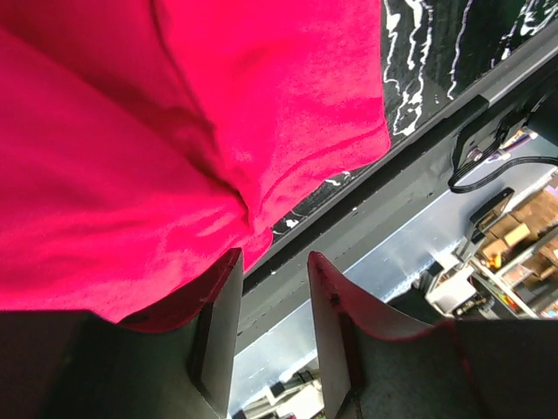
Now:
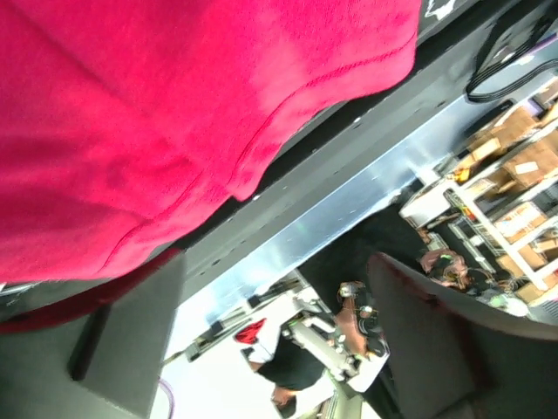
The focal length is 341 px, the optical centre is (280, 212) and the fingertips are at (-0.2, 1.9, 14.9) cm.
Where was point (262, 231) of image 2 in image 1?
[281, 306]
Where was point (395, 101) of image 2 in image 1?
[387, 193]
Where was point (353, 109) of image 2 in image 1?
[350, 200]
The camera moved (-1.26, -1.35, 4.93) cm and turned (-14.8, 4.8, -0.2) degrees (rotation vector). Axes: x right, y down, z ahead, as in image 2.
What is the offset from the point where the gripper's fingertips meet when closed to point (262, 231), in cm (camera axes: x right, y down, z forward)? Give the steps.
Match in image 1: (281, 306)
Lens distortion: small
Corrected for the turn = (281, 306) rotated by (14.8, -4.8, 0.2) degrees = (253, 216)
Disparity in y = 216 - 231 = -15 px
Pixels from centre = 216 - 212 = 4 px
Depth = (focal length × move down - pixels from centre × move ahead) / disparity = (341 × (-1.35) - 4 × 4.93) / (-15) = (-460.35 - 19.72) / (-15) = -480.07 / (-15) = 32.0 cm
Right of the camera = (x - centre x) × depth / focal length = (262 - 280) × 32.0 / 341 = -1.7 cm
Down from the camera = (y - centre y) × depth / focal length = (231 - 212) × 32.0 / 341 = 1.8 cm
Offset = (right, down, depth) - fingertips = (-1.7, 1.8, 32.0) - (-0.2, 1.9, 14.9) = (-1.5, -0.1, 17.1) cm
Is that point where the fingertips would close? no
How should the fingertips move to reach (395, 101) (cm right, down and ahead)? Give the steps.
Match in image 1: (387, 193)
Lens distortion: small
Corrected for the turn = (387, 193) rotated by (14.8, -4.8, 0.2) degrees = (361, 103)
Disparity in x = 361 - 395 = -34 px
Pixels from centre = 361 - 280 = 81 px
Depth = (focal length × move right - pixels from centre × move ahead) / disparity = (341 × (-1.26) - 81 × 4.93) / (-34) = (-429.66 - 399.33) / (-34) = -828.99 / (-34) = 24.4 cm
Right of the camera = (x - centre x) × depth / focal length = (395 - 280) × 24.4 / 341 = 8.2 cm
Down from the camera = (y - centre y) × depth / focal length = (101 - 212) × 24.4 / 341 = -7.9 cm
Offset = (right, down, depth) - fingertips = (8.2, -7.9, 24.4) - (-0.2, 1.9, 14.9) = (8.4, -9.8, 9.5) cm
Is that point where the fingertips would close? no
